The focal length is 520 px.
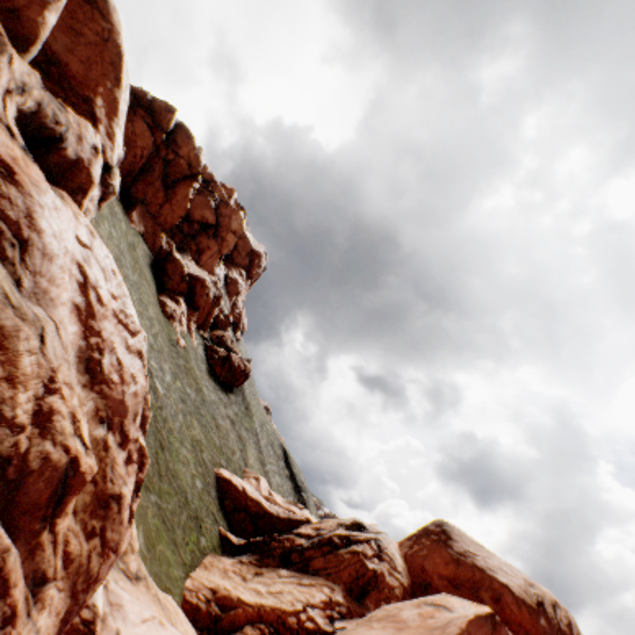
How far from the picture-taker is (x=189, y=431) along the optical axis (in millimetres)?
45135

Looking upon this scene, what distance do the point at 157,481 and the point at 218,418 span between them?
20354mm

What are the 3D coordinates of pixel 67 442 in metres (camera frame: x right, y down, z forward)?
(-2.24, 1.13, 4.52)

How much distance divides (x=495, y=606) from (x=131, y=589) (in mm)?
28581

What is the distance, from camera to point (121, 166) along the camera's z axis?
5114 cm

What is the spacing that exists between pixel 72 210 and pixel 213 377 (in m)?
56.1

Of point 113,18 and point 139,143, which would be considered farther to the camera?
point 139,143

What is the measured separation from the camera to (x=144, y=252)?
54.2m

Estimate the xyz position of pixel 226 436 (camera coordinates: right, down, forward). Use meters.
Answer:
(-9.72, 12.62, 53.95)

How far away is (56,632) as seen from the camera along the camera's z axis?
16.3 feet

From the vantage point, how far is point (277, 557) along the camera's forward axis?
36.6 m

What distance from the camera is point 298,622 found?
29.4 meters

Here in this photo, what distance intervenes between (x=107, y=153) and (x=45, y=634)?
23.1 ft

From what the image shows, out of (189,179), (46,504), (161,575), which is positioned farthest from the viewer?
(189,179)

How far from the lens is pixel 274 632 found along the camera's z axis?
28873 mm

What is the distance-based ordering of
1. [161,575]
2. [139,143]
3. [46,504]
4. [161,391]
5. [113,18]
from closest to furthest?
[46,504] < [113,18] < [161,575] < [161,391] < [139,143]

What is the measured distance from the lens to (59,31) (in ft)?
26.2

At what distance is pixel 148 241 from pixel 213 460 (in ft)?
81.0

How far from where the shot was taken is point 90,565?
17.5 feet

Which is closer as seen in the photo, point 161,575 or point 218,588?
point 161,575

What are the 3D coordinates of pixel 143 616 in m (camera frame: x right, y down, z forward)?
(-4.67, 7.97, 13.23)

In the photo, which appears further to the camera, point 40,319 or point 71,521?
point 71,521

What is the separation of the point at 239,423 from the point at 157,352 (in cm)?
1803
